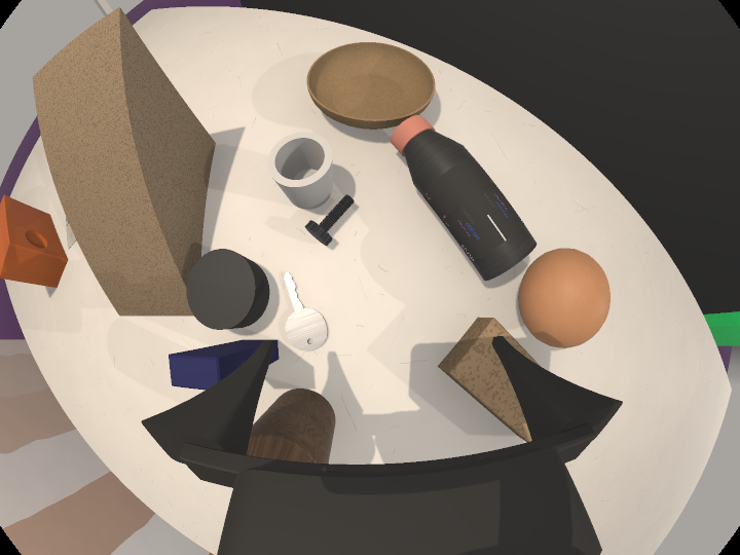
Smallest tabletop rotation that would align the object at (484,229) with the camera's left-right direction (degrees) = 55
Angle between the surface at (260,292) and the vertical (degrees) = 0
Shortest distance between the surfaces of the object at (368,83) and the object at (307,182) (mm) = 30
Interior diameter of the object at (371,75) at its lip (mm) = 97
